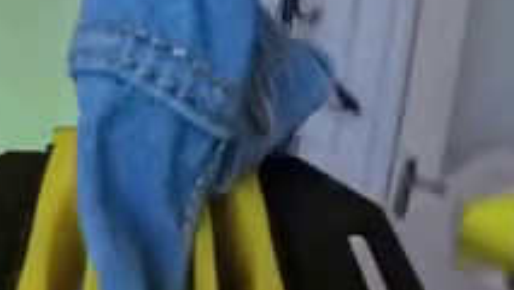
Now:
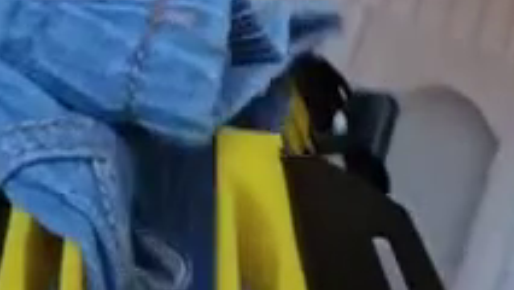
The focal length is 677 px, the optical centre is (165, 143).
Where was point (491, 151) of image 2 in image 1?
out of view
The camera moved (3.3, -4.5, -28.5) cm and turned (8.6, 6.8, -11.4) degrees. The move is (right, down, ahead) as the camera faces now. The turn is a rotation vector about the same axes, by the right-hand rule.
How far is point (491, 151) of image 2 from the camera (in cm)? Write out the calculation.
Same point in image 1: out of view, so can't triangulate
Depth by eye: about 226.8 cm
